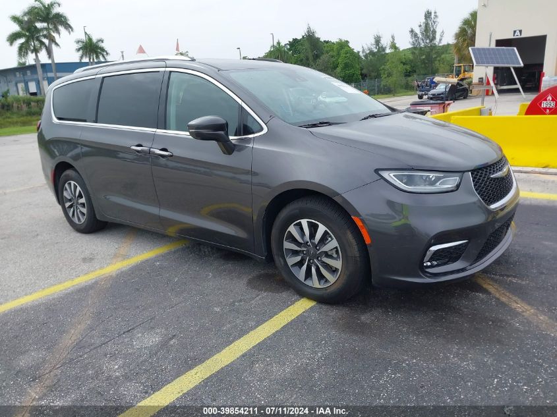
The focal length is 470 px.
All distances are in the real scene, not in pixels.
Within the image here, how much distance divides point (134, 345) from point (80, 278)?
1.46m

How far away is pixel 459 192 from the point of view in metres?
2.91

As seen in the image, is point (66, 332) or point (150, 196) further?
point (150, 196)

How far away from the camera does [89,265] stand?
4.55 metres

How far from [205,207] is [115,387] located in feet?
5.29

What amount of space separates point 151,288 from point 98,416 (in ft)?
5.13

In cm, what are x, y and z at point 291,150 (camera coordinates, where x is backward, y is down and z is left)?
(-328, -41, -9)

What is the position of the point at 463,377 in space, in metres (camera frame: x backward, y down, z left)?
(-2.54, 0.91, -1.00)

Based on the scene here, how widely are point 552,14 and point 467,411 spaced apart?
32.5m

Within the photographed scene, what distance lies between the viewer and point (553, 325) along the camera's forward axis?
296cm

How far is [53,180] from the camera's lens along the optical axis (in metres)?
5.47

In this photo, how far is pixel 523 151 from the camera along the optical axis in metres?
7.19

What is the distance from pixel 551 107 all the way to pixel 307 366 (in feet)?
25.5

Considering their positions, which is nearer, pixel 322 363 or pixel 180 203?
pixel 322 363

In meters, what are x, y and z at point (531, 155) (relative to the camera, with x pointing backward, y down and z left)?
(-7.11, -0.81, -3.84)

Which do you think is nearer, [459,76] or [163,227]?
[163,227]

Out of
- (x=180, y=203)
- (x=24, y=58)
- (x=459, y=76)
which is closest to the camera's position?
(x=180, y=203)

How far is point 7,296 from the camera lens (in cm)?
395

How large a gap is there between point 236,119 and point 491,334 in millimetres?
2312

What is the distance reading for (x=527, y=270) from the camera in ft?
12.3

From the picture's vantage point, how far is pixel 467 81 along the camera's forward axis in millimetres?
35688

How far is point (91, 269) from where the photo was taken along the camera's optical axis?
4441mm

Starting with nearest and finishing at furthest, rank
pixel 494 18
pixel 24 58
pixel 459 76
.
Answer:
pixel 494 18
pixel 459 76
pixel 24 58
